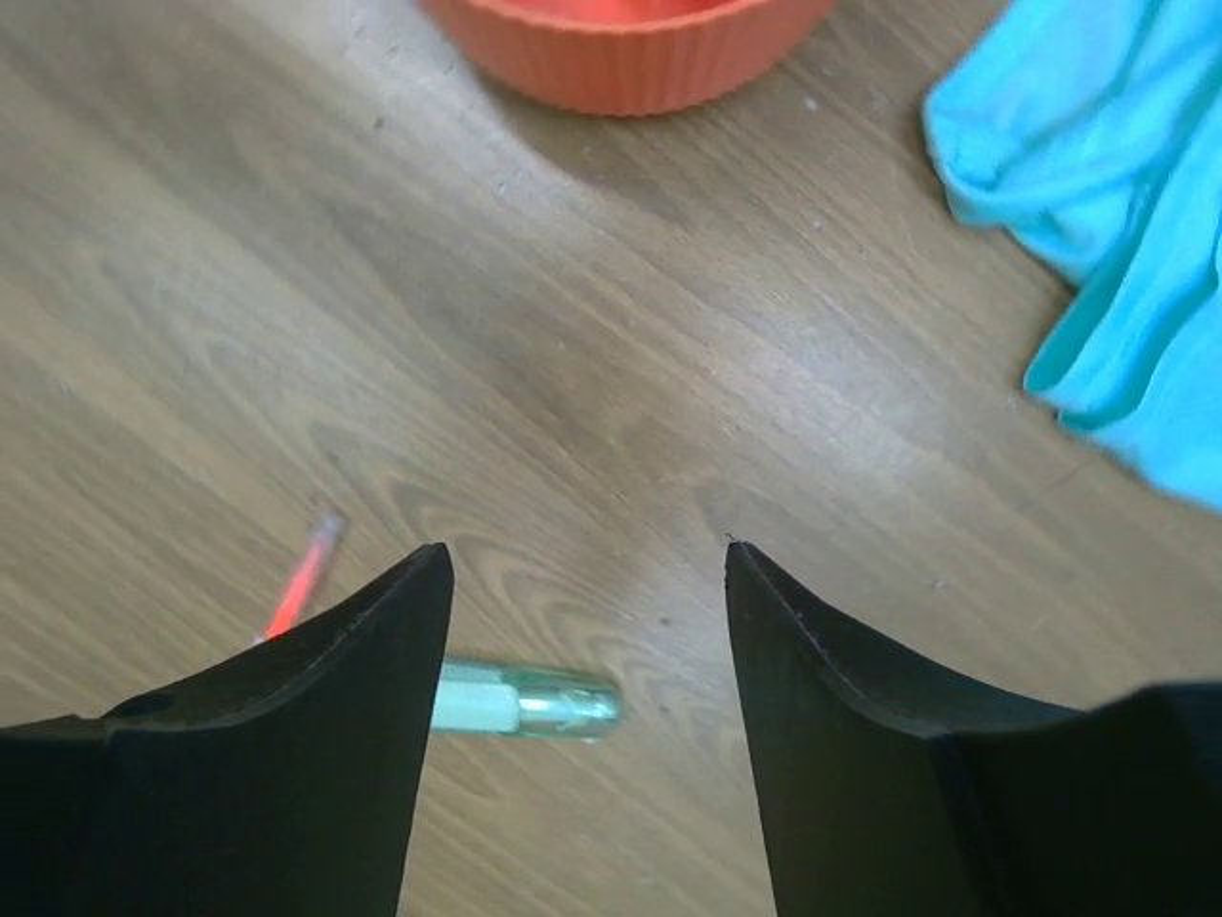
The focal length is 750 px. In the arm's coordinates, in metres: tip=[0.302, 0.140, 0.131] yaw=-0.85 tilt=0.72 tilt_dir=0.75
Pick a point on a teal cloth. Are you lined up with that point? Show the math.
Teal cloth: pixel (1075, 128)
Spot straight below the gripper: (608, 467)
Gap right in the picture ≈ 0.146 m
Gap up in the picture ≈ 0.107 m
Picture right, in the arm's axes = (cos(yaw), sin(yaw)) = (cos(-0.85), sin(-0.85)) = (0.660, -0.751)
Picture up, in the arm's axes = (-sin(yaw), cos(yaw)) = (0.751, 0.660)
Move = gap right · picture right + gap up · picture up = 0.146 · (0.660, -0.751) + 0.107 · (0.751, 0.660) = (0.177, -0.039) m
Goal = tip + move = (0.302, 0.140) + (0.177, -0.039) = (0.479, 0.101) m
Length of the move = √(0.177² + (-0.039)²) = 0.181 m
Lined up (within 0.02 m)? 0.181 ≥ 0.02, so no
